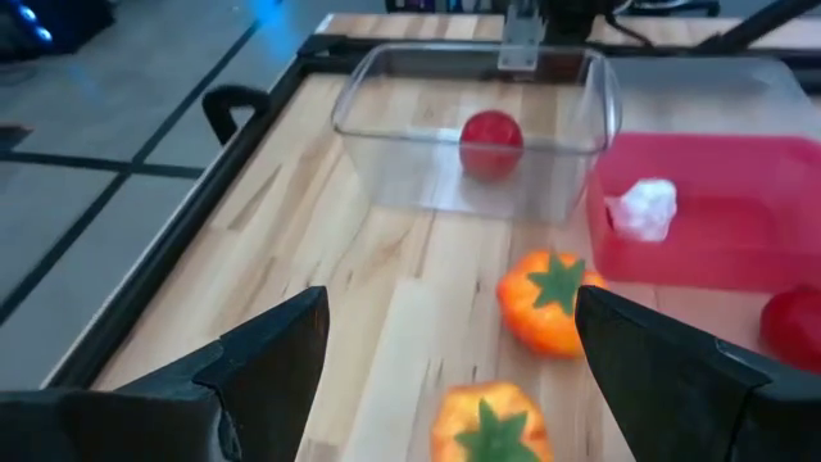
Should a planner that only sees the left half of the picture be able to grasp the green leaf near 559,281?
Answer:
no
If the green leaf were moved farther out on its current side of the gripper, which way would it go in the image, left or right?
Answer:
right
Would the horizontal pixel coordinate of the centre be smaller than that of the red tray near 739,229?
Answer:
yes
